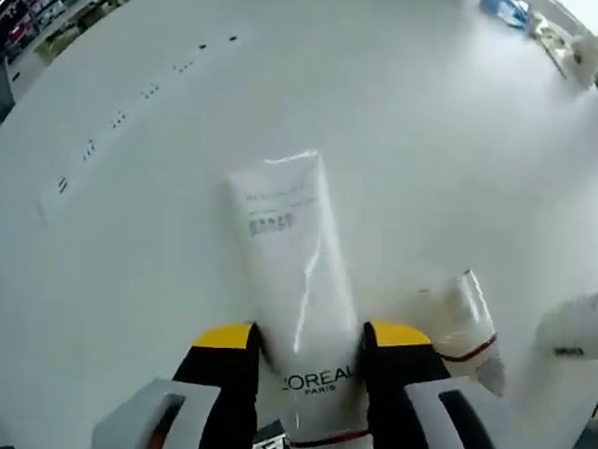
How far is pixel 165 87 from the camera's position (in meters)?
0.190

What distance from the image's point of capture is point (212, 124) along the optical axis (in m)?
0.170

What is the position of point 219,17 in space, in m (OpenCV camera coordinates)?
(-0.105, -0.265, 0.236)

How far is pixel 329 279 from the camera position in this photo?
0.372ft

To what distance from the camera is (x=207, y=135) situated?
167 mm

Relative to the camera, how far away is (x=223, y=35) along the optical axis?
0.216 meters

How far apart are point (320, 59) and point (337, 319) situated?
0.207m

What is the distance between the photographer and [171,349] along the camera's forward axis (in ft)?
0.397

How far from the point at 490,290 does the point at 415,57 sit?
22.4cm

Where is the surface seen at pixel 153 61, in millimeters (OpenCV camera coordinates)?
(-166, -181, 209)

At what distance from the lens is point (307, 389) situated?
0.308 feet

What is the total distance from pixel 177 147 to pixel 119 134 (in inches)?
2.96

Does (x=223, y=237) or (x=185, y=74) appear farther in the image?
(x=185, y=74)

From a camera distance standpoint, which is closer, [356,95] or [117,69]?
[356,95]

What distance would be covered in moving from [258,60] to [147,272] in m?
0.196

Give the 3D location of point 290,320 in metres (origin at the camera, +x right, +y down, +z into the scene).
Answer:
(-0.004, 0.042, 0.106)

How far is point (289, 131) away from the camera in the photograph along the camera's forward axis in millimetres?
165

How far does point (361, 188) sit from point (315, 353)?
97 mm

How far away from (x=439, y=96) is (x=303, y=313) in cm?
20.5

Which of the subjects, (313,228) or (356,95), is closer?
(313,228)

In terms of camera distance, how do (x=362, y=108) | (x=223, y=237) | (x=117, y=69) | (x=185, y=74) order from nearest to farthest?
(x=223, y=237) → (x=362, y=108) → (x=185, y=74) → (x=117, y=69)

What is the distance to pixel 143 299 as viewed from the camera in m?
0.130

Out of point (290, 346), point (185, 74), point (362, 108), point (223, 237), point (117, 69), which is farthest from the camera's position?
point (117, 69)
